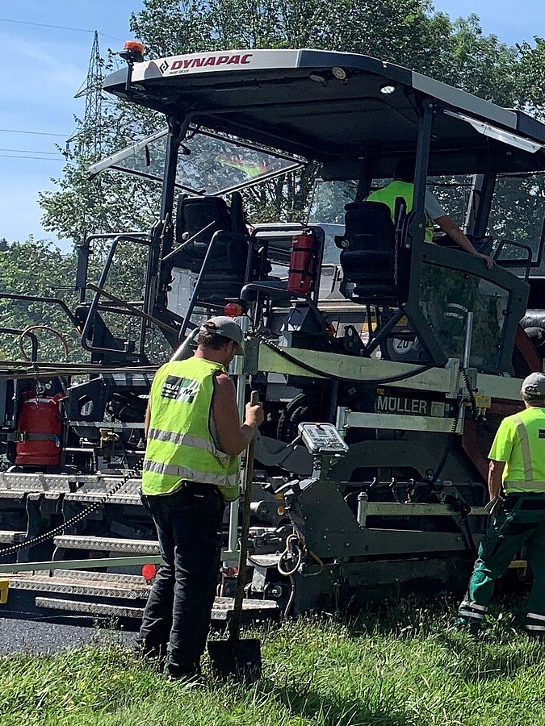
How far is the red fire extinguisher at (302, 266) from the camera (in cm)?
780.9
